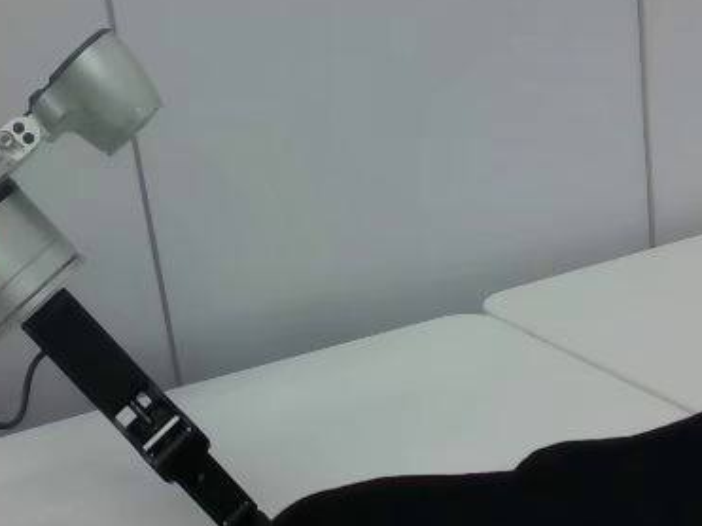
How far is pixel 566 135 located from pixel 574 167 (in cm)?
2.8

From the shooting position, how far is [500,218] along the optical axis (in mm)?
908

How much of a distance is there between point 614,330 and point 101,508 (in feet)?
1.162

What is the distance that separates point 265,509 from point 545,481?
0.143 meters

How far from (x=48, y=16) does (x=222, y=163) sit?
0.161 metres

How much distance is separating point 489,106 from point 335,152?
4.89 inches

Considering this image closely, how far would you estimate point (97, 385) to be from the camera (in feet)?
1.558

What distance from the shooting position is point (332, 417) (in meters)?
0.700

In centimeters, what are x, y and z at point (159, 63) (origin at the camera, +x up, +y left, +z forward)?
(14.0, 13.3, 79.1)

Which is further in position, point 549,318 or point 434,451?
point 549,318

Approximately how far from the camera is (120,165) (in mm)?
804

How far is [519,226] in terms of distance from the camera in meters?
0.915

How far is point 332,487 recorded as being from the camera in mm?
614

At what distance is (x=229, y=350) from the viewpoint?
2.847 feet

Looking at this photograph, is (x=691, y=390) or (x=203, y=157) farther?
(x=203, y=157)

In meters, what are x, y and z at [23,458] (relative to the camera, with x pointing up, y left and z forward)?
(-0.121, 0.201, 0.698)

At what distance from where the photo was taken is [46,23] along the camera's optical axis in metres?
0.758

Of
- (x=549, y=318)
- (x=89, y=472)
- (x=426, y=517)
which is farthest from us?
(x=549, y=318)

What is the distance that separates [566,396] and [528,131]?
0.274 metres

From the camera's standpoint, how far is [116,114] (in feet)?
1.563

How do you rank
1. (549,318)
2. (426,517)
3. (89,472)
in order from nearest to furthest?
(426,517)
(89,472)
(549,318)

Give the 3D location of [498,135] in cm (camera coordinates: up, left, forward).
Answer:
(9.8, -11.2, 88.7)

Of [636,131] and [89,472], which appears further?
[636,131]
